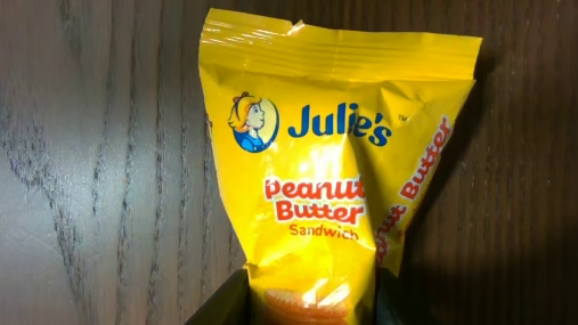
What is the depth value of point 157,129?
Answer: 10.9 cm
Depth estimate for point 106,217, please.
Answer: 11.1 cm
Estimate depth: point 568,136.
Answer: 9.6 cm
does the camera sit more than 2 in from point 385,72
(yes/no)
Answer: yes
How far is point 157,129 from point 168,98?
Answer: 0.9 cm
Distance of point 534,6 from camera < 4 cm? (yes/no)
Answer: no
